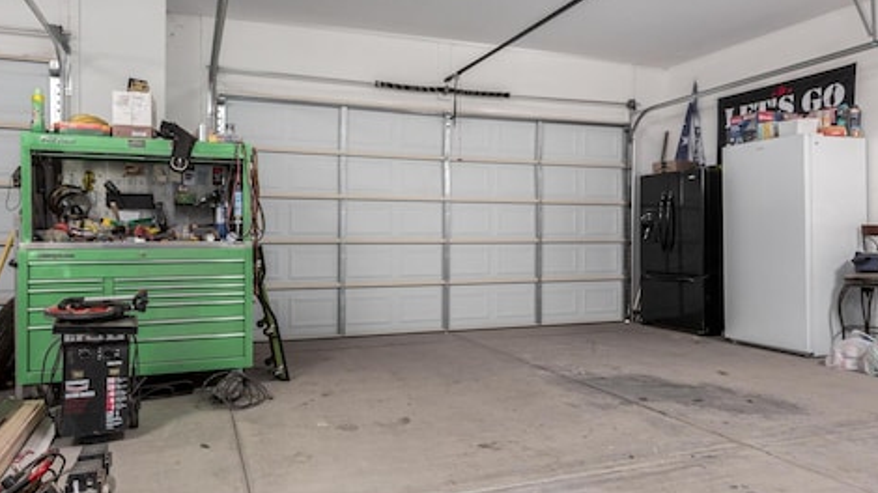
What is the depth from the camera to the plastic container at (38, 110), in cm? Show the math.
Edge pixels: (38, 89), (38, 131)
Actual size parallel to the image plane ~ 26.7 cm
Size in the image = 131 - 89 = 42 px
Focal length ~ 530 px
Distance from the camera = focal length * actual size / size in the image = 530 * 26.7 / 42 = 336.9 cm
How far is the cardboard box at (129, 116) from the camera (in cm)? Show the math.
Edge pixels: (132, 90), (132, 137)
Actual size parallel to the image plane ~ 31.4 cm
Size in the image = 137 - 90 = 47 px
Distance from the camera = focal length * actual size / size in the image = 530 * 31.4 / 47 = 354.1 cm
